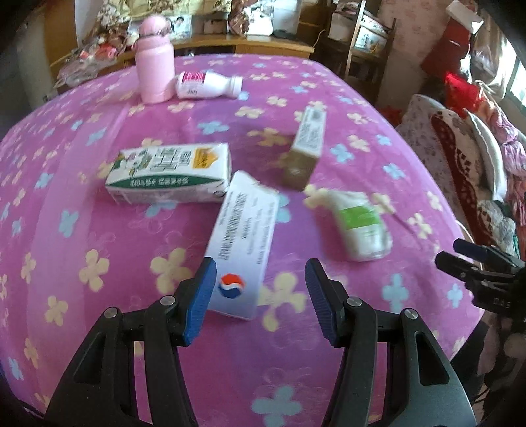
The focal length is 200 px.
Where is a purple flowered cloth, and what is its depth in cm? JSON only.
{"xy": [131, 236], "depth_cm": 16.0}
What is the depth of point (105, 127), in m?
0.245
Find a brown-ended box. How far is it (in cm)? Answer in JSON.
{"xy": [306, 148], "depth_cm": 17.5}
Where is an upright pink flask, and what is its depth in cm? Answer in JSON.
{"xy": [155, 62], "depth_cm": 22.3}
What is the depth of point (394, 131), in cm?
35.1
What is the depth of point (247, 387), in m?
0.109
